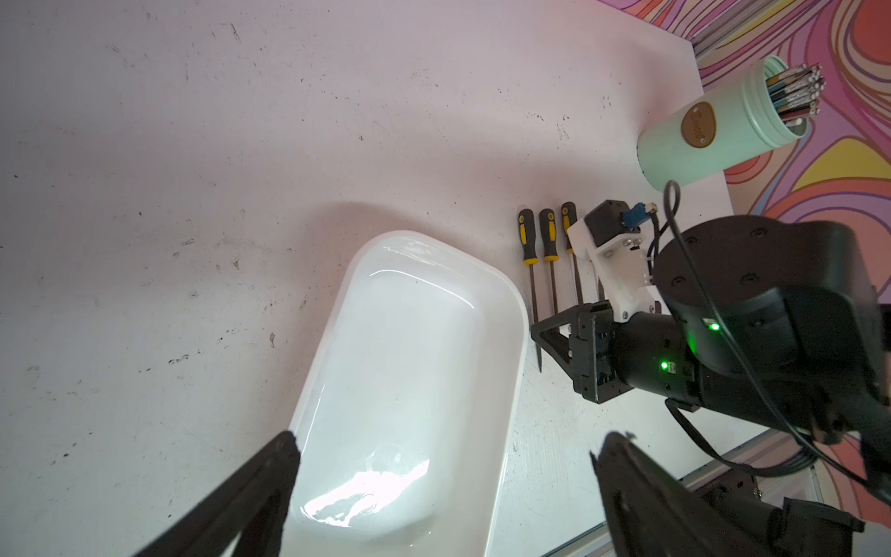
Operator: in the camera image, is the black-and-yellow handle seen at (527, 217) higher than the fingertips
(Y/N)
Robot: Y
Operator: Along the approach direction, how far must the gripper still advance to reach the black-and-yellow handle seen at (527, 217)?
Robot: 11.7 inches
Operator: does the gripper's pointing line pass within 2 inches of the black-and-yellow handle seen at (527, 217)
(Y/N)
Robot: N
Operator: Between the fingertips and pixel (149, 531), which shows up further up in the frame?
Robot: the fingertips
